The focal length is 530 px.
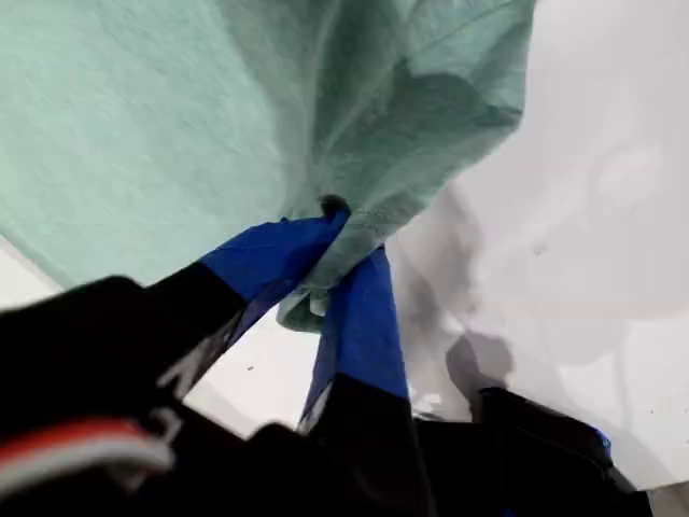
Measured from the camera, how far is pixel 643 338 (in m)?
0.245

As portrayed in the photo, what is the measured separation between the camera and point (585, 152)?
203 mm

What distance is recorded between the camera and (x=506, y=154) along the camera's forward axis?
0.699 ft

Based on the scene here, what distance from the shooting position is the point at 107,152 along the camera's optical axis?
27.0 cm

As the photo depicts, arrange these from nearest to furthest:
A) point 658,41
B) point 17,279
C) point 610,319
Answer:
point 658,41
point 610,319
point 17,279

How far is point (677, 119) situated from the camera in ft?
0.610

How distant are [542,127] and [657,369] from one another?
136 millimetres

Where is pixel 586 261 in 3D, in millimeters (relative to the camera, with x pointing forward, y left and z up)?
(231, -106, -1)

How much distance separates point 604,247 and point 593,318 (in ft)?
0.132

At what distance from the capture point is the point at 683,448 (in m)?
0.276

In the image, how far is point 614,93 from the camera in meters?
0.187

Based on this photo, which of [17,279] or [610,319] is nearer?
[610,319]

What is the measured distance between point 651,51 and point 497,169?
0.065 metres

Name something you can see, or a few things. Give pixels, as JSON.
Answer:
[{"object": "tshirt", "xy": [162, 129]}]

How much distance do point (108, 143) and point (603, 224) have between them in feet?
0.765

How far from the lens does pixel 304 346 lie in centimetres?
32.0

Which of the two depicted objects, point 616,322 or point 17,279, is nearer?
point 616,322

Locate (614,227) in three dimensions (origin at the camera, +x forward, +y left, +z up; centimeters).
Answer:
(21.8, -11.1, 1.3)
